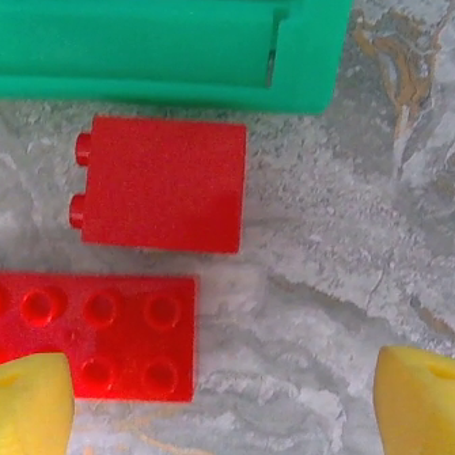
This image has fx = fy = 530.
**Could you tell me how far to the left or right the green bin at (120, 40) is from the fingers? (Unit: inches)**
left by 1

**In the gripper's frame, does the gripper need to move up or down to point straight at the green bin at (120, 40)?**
up

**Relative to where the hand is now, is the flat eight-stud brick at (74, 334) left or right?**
left

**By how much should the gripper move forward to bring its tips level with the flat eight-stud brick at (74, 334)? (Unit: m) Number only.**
0.04

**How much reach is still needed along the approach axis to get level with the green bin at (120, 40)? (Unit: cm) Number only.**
6

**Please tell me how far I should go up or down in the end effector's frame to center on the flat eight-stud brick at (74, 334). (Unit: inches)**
down by 1

